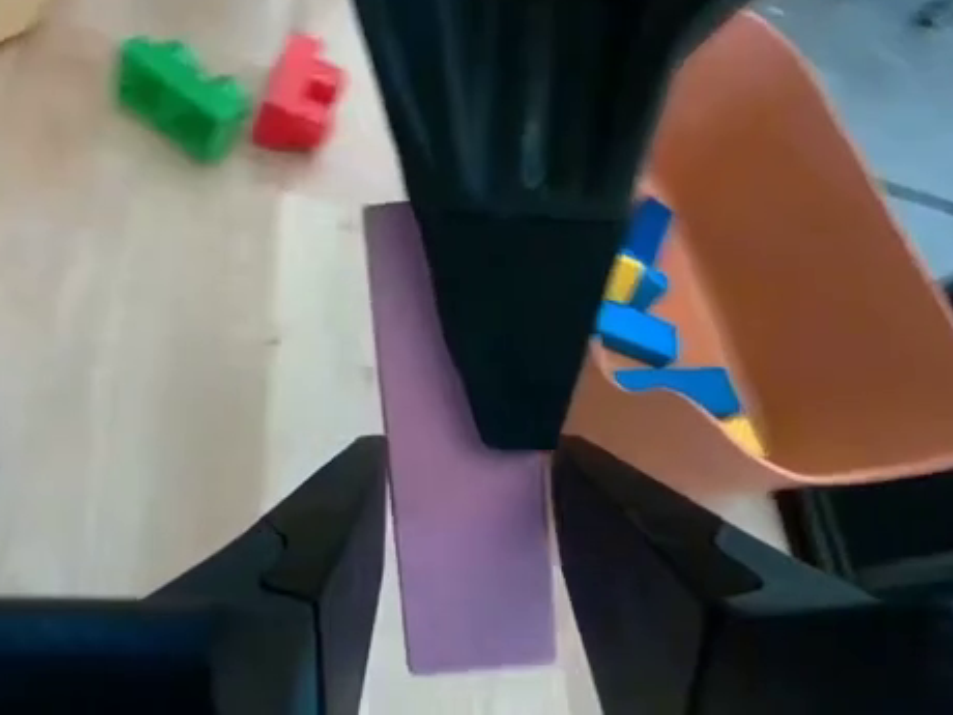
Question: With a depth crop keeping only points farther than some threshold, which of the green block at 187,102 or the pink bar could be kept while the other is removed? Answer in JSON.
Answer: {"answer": "the green block"}

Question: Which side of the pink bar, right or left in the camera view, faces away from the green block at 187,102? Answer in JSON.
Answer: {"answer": "right"}

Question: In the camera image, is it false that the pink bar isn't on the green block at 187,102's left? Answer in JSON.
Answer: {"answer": "no"}

